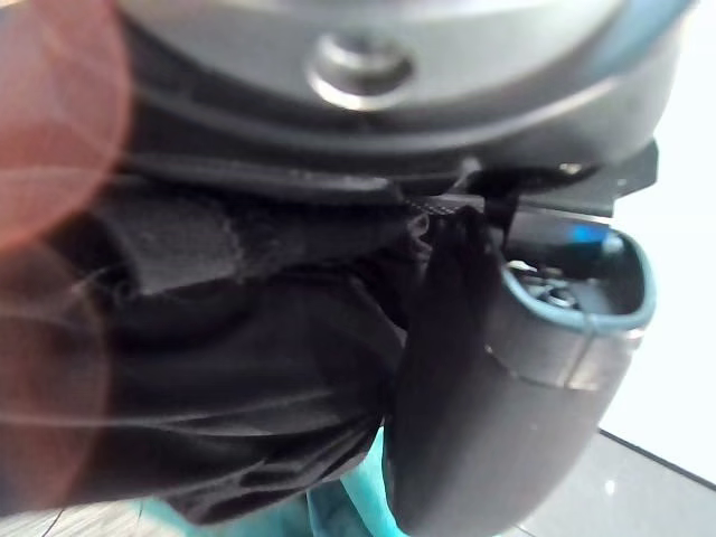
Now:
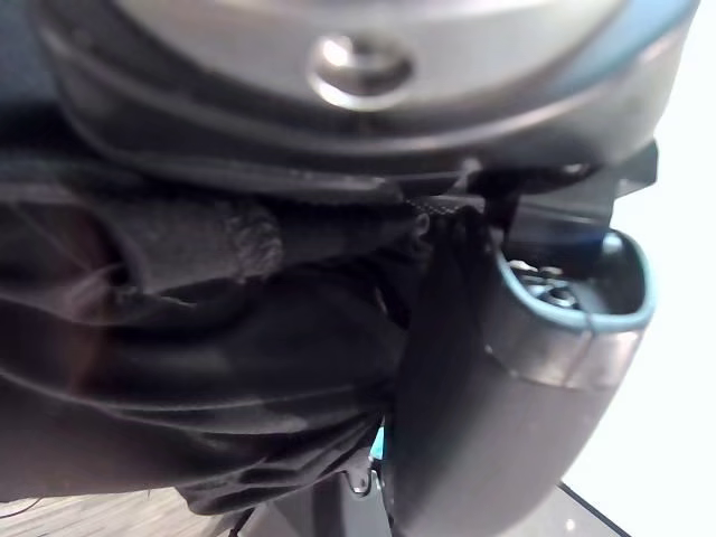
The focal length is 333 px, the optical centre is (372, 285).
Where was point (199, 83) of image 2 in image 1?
on the gripper
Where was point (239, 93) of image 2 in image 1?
on the gripper
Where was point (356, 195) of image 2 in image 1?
on the gripper
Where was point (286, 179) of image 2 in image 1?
on the gripper
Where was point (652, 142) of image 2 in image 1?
on the gripper
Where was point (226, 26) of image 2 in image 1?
moved
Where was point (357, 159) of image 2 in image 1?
on the gripper
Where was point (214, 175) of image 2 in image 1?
on the gripper
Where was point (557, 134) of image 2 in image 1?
on the gripper
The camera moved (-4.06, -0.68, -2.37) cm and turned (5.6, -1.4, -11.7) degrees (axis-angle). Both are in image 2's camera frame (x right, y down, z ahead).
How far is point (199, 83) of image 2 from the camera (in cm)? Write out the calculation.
In image 1: it moves with the camera, so can't triangulate
Estimated depth: about 4.6 cm
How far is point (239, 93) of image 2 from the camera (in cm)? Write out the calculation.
In image 1: it moves with the camera, so can't triangulate
Estimated depth: about 4.7 cm
